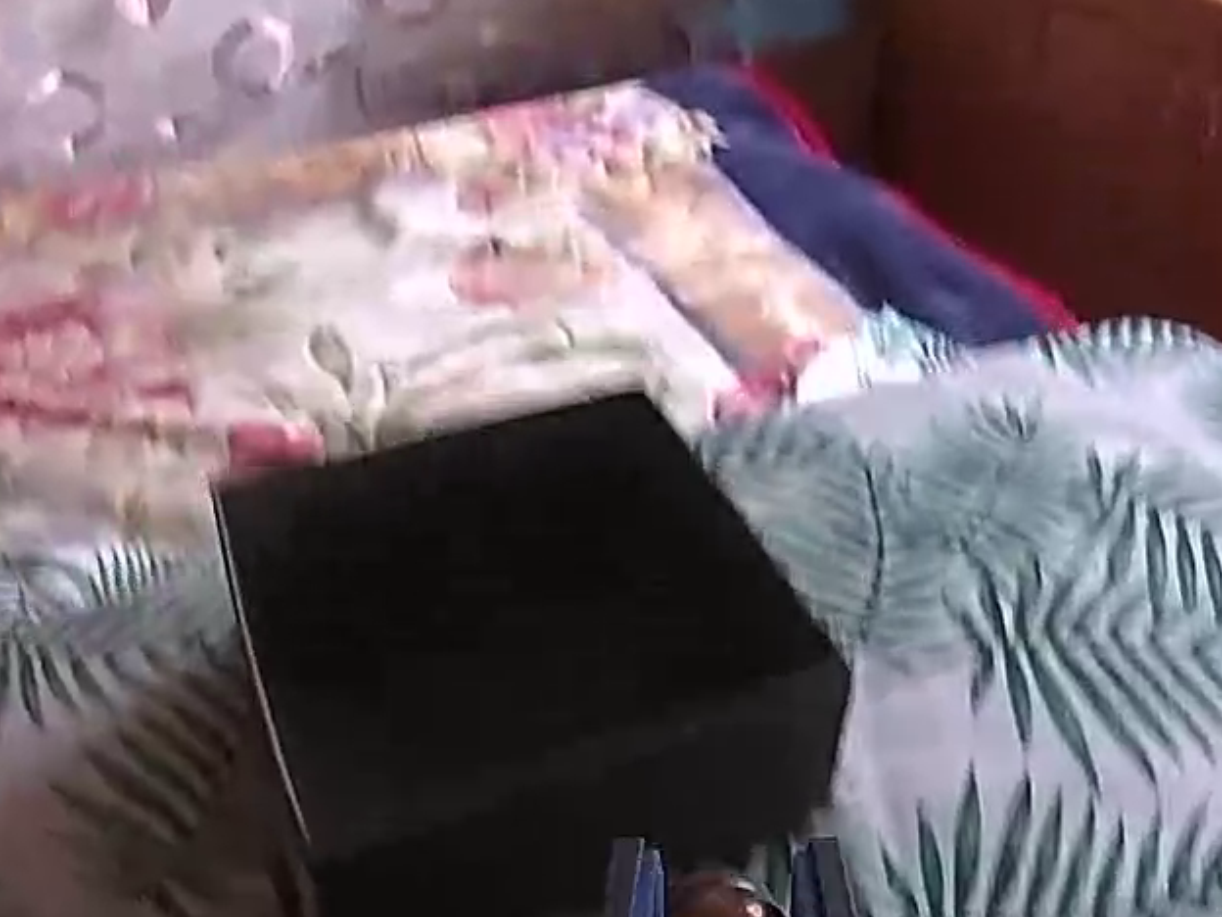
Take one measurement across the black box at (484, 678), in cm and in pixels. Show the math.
Real span ~ 12.6 cm
Opposite edges: (268, 735), (795, 597)
Apparent span = sqrt((795 - 268)**2 + (735 - 597)**2) = 545 px
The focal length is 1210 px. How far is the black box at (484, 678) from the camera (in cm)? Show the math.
Distance from the camera = focal length * real span / apparent span = 1210 * 12.6 / 545 = 28.0 cm
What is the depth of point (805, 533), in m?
0.39
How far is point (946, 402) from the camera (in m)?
0.46
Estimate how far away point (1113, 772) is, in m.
0.33
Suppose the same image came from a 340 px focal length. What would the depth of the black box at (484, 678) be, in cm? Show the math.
Distance from the camera = focal length * real span / apparent span = 340 * 12.6 / 545 = 7.9 cm
